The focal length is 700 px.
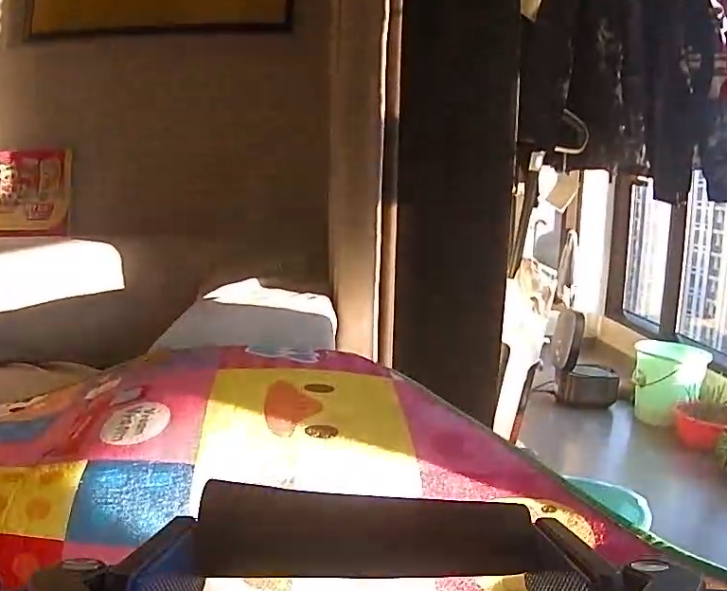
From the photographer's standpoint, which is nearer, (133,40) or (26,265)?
(26,265)

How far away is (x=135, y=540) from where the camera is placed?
20.61 inches

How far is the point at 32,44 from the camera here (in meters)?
1.599

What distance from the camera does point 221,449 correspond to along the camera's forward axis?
2.053 feet

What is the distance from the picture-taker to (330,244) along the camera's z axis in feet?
4.387

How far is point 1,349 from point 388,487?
116.8 centimetres

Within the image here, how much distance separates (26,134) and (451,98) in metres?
1.056

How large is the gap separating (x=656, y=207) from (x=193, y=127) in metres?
2.785

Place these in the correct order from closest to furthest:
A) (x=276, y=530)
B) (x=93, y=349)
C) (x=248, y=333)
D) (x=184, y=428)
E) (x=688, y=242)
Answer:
(x=276, y=530), (x=184, y=428), (x=248, y=333), (x=93, y=349), (x=688, y=242)

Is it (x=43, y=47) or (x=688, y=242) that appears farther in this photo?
(x=688, y=242)

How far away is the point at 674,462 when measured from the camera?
2250 mm

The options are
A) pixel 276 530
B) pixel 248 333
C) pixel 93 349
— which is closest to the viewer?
pixel 276 530

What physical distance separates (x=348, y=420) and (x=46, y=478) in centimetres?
29.4

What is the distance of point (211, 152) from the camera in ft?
5.458

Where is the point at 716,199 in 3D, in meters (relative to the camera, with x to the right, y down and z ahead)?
(1.027, -0.299, 1.875)

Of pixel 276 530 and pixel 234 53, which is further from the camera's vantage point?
pixel 234 53

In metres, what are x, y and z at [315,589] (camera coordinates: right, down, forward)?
(-0.037, 0.226, 0.512)

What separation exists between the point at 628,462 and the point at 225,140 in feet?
5.465

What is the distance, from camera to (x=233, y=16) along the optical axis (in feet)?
5.338

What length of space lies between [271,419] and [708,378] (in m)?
2.543

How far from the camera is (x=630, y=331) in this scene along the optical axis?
134.57 inches

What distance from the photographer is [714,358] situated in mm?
2916

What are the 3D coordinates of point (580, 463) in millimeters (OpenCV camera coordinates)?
(727, 551, 2233)
